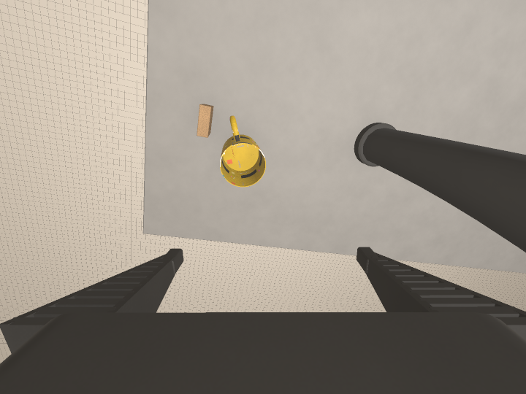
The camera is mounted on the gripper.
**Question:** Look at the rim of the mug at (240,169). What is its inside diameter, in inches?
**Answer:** 2.9in

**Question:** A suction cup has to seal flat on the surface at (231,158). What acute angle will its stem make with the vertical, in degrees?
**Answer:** 0 deg

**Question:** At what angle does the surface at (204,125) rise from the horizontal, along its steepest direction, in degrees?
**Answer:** 0 deg

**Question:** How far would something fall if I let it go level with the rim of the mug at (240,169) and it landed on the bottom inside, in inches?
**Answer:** 3.5in

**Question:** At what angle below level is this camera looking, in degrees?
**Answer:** 65 deg

